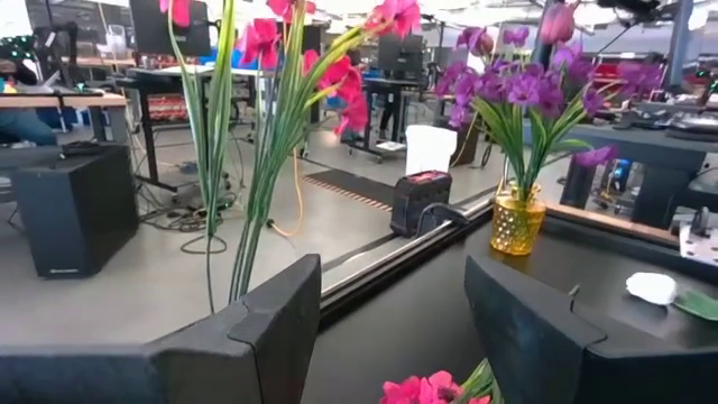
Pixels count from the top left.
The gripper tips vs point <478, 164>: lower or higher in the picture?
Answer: lower
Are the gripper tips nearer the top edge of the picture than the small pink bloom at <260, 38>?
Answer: no
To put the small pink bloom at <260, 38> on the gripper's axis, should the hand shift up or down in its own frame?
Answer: up
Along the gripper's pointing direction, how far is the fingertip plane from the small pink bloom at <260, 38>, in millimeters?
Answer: 177 millimeters
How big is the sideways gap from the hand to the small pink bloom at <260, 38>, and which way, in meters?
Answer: 0.081 meters to the left
